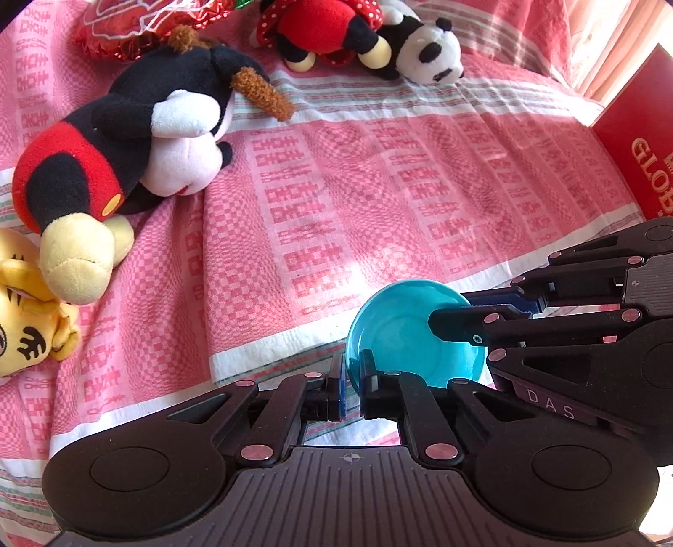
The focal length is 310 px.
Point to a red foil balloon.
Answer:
(139, 25)

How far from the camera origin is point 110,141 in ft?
0.363

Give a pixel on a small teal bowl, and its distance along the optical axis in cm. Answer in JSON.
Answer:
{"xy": [403, 332], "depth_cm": 16.4}

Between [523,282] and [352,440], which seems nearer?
[523,282]

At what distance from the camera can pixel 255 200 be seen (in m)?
0.209

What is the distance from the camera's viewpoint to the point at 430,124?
280 millimetres

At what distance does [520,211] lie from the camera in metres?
0.260

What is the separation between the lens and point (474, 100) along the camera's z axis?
0.316 metres

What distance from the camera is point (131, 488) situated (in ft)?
0.129

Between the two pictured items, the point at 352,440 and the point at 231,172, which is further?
the point at 231,172

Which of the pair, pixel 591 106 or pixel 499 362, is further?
pixel 591 106

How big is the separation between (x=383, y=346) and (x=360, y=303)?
43 millimetres

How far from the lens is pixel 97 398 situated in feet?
0.465

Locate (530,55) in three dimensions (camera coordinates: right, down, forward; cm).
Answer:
(33.8, -43.0, 39.5)

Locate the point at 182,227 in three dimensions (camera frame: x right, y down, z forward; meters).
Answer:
(-0.121, -0.042, 0.203)

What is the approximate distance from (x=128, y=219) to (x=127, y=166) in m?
0.065

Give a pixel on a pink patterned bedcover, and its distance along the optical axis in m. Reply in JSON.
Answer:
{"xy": [378, 189], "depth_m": 0.230}

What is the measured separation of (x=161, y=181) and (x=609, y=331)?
227 mm

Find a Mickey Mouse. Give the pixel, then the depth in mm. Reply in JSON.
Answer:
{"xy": [125, 139], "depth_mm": 117}

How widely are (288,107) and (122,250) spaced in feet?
0.507

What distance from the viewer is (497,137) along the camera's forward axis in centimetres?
29.6
